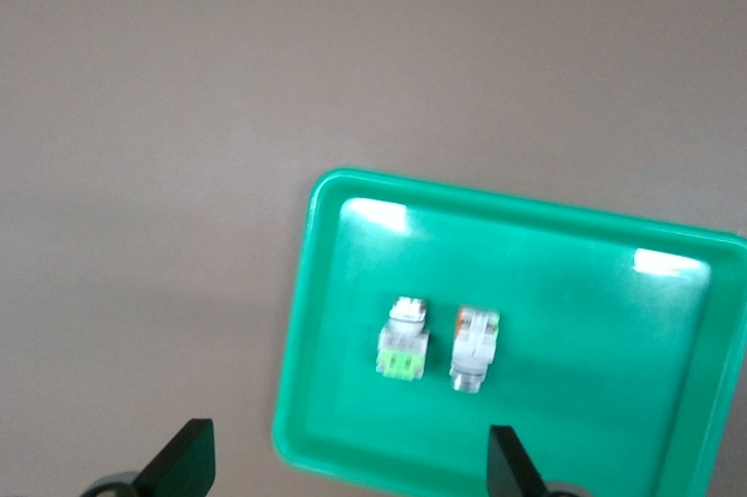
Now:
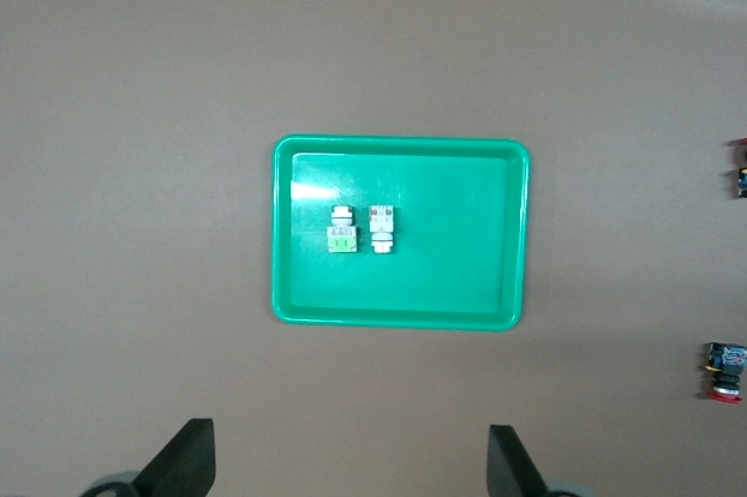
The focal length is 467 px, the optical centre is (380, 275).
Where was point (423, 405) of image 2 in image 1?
out of view
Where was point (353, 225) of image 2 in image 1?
[425, 332]
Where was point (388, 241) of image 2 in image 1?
[480, 376]
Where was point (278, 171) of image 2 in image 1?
[314, 222]
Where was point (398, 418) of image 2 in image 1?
out of view
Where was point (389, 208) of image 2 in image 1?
[494, 319]
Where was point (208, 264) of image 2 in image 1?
[187, 346]
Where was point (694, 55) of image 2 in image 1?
out of view
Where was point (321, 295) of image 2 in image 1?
[353, 428]
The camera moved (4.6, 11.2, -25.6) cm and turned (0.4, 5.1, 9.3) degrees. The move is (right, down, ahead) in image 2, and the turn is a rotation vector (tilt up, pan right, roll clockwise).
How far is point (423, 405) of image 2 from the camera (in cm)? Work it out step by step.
Same point in image 1: out of view, so can't triangulate
Estimated depth ~ 66.6 cm
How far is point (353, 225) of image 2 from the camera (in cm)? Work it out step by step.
Same point in image 1: (425, 332)
Lens distortion: small
Corrected for the turn = (425, 332) rotated by (-0.4, -5.1, -9.3) degrees = (392, 330)
Disparity in y = 330 - 225 = 105 px
Pixels from centre = 330 - 275 = 55 px
Depth = (focal length * move down - pixels from centre * move ahead) / disparity = (467 * 11.2 - 55 * (-25.6)) / 105 = (5230.4 - (-1408)) / 105 = 6638.4 / 105 = 63.2 cm
